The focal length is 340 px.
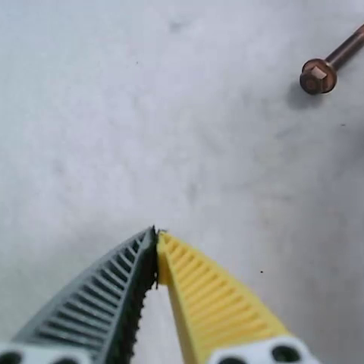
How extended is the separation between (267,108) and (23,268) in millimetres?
151

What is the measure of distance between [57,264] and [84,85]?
0.350 ft

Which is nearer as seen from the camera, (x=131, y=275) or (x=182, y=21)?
(x=131, y=275)

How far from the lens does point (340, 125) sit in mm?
182

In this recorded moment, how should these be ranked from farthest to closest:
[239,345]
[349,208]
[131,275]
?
[349,208]
[131,275]
[239,345]

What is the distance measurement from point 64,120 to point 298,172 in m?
0.13

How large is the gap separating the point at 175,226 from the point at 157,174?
30 mm

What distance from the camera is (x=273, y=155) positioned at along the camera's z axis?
0.588ft

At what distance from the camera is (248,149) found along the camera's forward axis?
18.2cm

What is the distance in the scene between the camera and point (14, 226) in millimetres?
176

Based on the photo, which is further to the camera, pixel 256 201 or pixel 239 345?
pixel 256 201

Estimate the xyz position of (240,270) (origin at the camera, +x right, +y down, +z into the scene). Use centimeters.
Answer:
(2.7, 4.1, 15.9)

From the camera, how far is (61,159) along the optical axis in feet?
0.62

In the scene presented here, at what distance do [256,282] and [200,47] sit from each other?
0.464 feet

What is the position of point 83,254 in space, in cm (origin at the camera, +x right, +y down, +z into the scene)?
(-4.8, 3.5, 16.8)

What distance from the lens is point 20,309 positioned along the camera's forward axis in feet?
0.53

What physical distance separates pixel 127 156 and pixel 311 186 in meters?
0.10

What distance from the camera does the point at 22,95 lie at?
20.9 cm

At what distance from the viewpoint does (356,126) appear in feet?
0.59

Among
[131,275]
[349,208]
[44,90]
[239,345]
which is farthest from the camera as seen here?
[44,90]

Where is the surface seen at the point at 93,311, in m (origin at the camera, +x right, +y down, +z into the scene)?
(-0.022, 0.033, 0.087)

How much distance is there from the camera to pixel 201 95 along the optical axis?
0.20 meters

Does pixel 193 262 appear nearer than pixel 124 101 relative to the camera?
Yes
